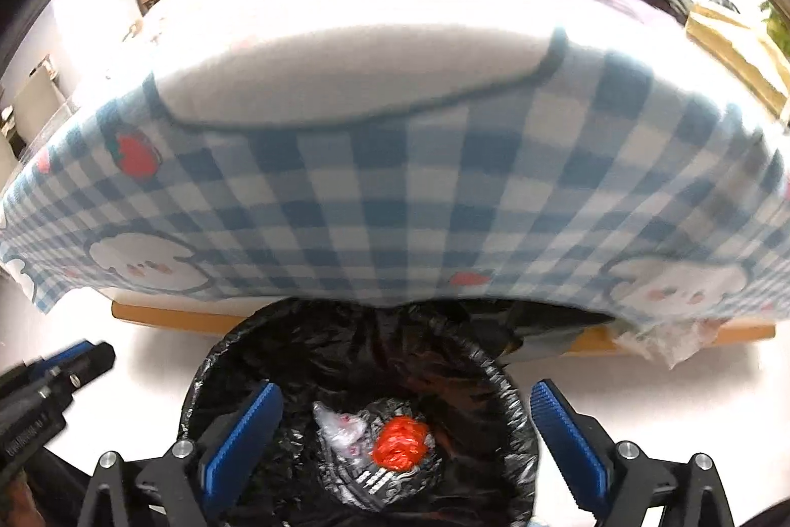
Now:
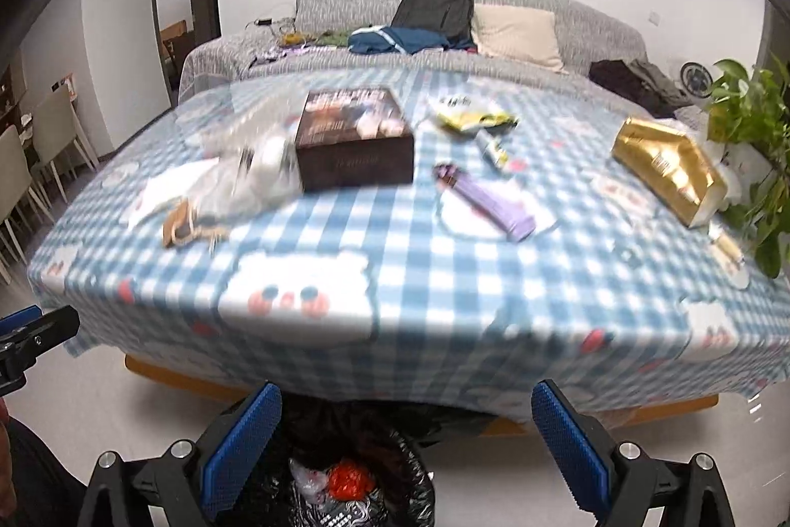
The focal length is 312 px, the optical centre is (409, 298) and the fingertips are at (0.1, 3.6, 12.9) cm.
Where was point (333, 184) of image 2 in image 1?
out of view
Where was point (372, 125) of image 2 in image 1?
out of view
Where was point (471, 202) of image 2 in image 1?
out of view
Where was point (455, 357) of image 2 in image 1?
[674, 157]
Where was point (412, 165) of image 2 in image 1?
out of view
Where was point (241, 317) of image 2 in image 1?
[198, 74]
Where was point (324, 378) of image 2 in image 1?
[381, 240]
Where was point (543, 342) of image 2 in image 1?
[769, 157]
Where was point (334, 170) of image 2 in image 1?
out of view
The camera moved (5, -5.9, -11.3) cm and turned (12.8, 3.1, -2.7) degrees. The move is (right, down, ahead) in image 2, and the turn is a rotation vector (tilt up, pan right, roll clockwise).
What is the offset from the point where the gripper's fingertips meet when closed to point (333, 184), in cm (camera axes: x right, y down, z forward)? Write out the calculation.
In image 1: out of view, so can't triangulate
Depth by eye ≈ 22.8 cm
Right of the camera ≈ -5.9 cm
Down from the camera ≈ -8.9 cm
From the fingertips = (right, down, depth) − fingertips = (-5.9, -8.9, 22.8) − (0.1, 3.6, 12.9) = (-6.0, -12.5, 9.9) cm
Is that point where the fingertips would close? no
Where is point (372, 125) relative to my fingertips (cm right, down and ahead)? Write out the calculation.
In image 1: out of view, so can't triangulate
Depth by eye ≈ 21.3 cm
Right of the camera ≈ -2.9 cm
Down from the camera ≈ -13.4 cm
From the fingertips = (right, down, depth) − fingertips = (-2.9, -13.4, 21.3) − (0.1, 3.6, 12.9) = (-3.0, -17.0, 8.4) cm
Is that point where the fingertips would close? no
